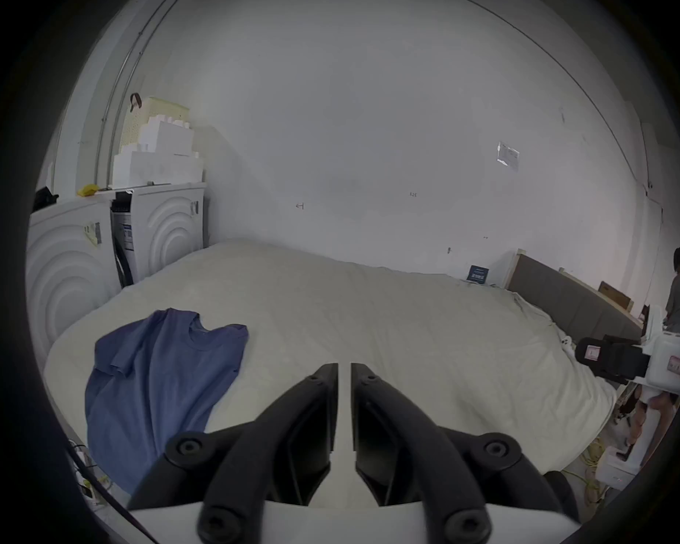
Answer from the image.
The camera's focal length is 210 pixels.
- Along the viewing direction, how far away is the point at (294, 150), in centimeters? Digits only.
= 107.0
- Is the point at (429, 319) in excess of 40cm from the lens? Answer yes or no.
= yes
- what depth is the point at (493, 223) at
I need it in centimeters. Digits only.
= 118.3
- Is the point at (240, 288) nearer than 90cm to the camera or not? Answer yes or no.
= yes
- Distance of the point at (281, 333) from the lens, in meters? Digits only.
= 0.515
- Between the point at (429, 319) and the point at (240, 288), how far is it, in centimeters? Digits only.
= 68.7
